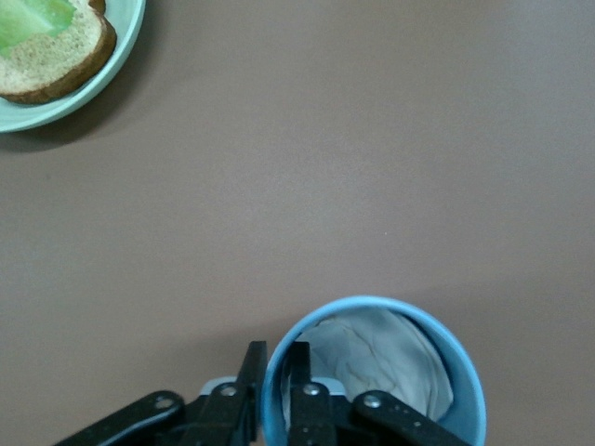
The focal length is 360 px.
**Question:** How far from the camera would you say pixel x=335, y=229 is in cm? Answer in JSON.
**Answer:** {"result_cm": 23.3}

**Question:** Is pixel x=230, y=109 less than 18cm out from the lens? Answer in JSON.
**Answer:** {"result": false}

**Question:** How far apart, point to point, are pixel x=436, y=109 and pixel x=314, y=105 in cm? Answer in JSON.
**Answer:** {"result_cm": 8.0}

**Question:** please estimate depth for pixel x=436, y=109
Answer in cm. Answer in JSON.
**Answer:** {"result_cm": 23.6}

**Question:** Please tell me the depth of pixel x=81, y=421 as seen from the camera. Answer in cm. Answer in JSON.
**Answer:** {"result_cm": 23.3}

